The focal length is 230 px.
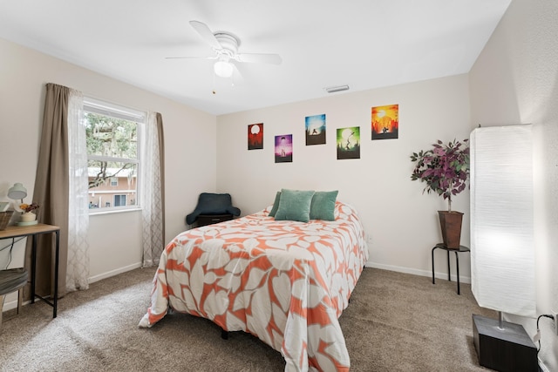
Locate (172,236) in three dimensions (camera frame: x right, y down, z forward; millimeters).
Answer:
(-1709, 809, 3664)

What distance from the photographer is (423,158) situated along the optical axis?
2859 millimetres

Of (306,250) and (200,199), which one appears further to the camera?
(200,199)

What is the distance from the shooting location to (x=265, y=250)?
1.61 m

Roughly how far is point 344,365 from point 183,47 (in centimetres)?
288

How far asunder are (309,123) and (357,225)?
1726 mm

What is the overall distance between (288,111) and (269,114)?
35 cm

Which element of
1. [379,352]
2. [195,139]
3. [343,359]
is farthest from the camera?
[195,139]

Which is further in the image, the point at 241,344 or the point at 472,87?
the point at 472,87

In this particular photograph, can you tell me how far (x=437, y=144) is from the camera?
285cm

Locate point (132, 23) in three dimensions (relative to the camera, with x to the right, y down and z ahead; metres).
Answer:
(-1.23, -1.37, 1.92)

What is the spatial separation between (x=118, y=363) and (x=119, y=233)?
195 centimetres

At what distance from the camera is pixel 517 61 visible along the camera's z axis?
166 cm

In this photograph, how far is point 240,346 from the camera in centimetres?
165

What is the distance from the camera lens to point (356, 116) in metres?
3.30

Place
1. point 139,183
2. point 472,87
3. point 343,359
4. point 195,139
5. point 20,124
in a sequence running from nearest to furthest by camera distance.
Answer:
point 343,359, point 20,124, point 472,87, point 139,183, point 195,139

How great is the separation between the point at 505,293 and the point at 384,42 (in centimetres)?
221

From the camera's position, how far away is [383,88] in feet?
10.3

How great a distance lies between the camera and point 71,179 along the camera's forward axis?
251cm

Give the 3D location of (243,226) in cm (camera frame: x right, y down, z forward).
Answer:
(-37, 43, 241)

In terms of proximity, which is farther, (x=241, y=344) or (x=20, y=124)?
(x=20, y=124)

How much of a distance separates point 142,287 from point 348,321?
7.35ft

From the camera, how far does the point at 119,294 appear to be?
2.43 metres
